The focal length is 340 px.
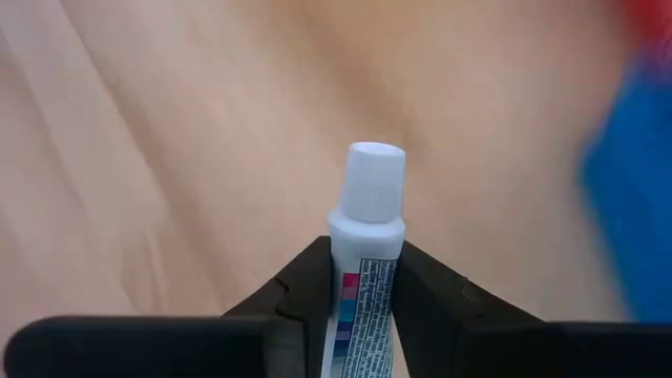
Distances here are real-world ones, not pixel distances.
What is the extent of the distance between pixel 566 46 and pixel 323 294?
18.8 centimetres

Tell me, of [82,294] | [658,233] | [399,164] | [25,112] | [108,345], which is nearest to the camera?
[108,345]

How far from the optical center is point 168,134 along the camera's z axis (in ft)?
0.659

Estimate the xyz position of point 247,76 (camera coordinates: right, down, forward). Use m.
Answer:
(-0.051, -0.067, 0.200)

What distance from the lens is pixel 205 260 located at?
0.186m

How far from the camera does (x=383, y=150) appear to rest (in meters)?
0.086

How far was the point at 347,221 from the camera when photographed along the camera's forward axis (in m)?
0.087

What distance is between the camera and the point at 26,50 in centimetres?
22.5

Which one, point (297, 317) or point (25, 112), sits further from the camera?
point (25, 112)

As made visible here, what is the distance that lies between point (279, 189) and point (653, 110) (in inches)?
7.46

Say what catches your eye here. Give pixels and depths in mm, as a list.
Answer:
- small white toothpaste tube (363, 275): 86 mm

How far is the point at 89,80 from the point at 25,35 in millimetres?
63

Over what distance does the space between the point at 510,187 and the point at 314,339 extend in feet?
0.457

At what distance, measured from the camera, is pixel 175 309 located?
18.4 cm

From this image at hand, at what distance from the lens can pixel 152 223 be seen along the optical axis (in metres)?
0.194

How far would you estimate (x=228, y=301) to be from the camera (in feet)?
0.592

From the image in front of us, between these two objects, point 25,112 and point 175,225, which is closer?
point 175,225

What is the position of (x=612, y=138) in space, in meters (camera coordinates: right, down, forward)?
(0.138, -0.026, 0.167)
